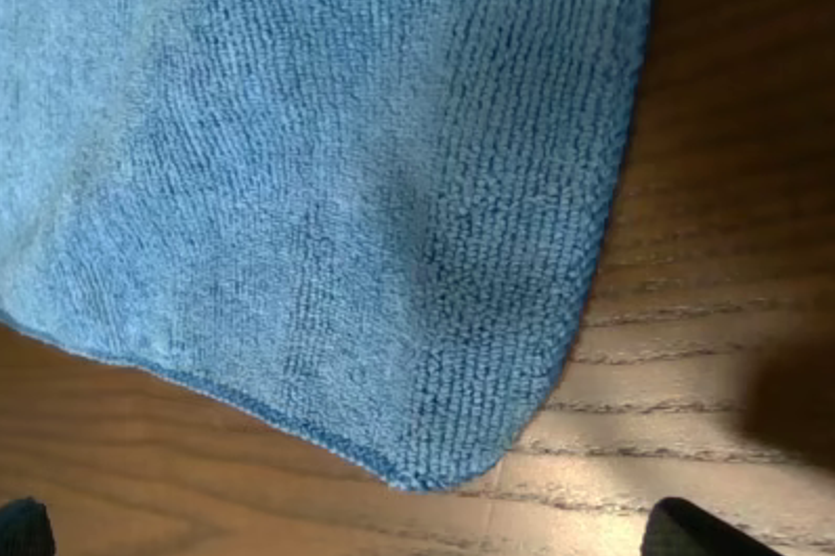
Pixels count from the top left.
Operator: How far left or right of the fingertips is the sky-blue cloth @ x=244, y=141?
Robot: 2.2 centimetres to the left
Operator: Estimate how much forward motion is left before the fingertips draw level with the sky-blue cloth @ x=244, y=141.
Robot: 8.4 centimetres
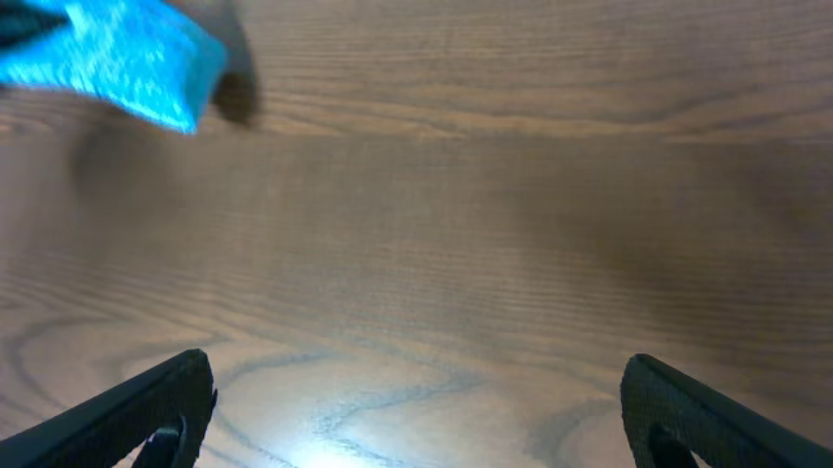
Operator: How far left or right of the fingertips is the sky-blue cloth @ x=132, y=56?
Robot: 20.8 centimetres to the left
Operator: Estimate how much forward motion is left before the fingertips draw level with the sky-blue cloth @ x=132, y=56.
Robot: 26.0 centimetres
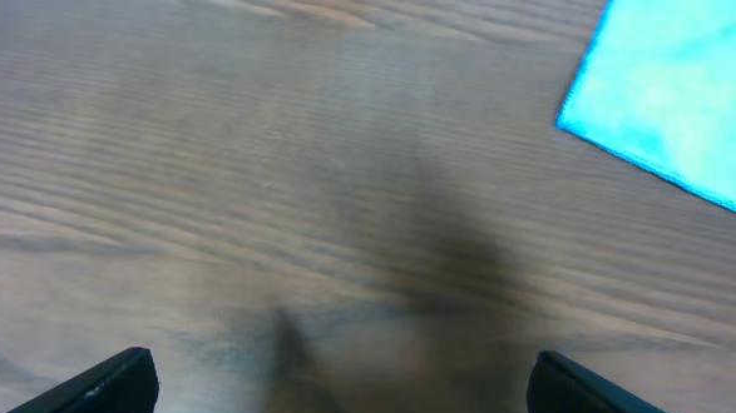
Operator: How far left or right of the fingertips is the blue fabric @ x=651, y=100?
Robot: 18.7 centimetres to the right
Operator: Estimate how much forward motion is left before the fingertips draw level with the blue fabric @ x=651, y=100.
Robot: 17.8 centimetres
